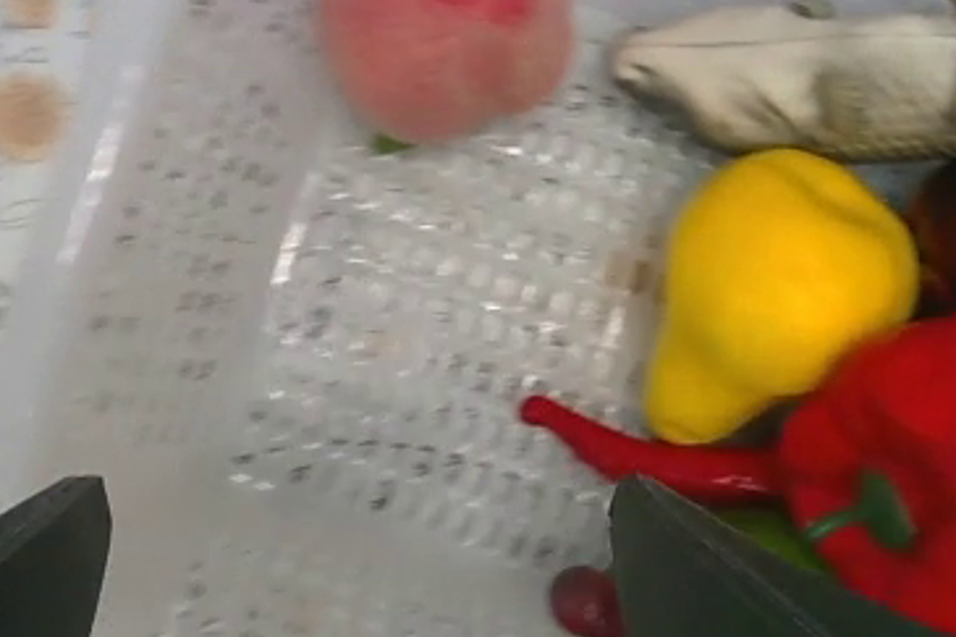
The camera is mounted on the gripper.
Prompt: What width must the gripper clear to close on the yellow fruit at x=792, y=266 in inches?
Response: around 3.0 in

Prompt: depth from camera for the yellow fruit at x=792, y=266
I need it in inches.
Response: around 10.5 in

Prompt: The toy fish at x=897, y=85 and the white basket at x=286, y=331: distance in inches?
Response: around 7.5 in

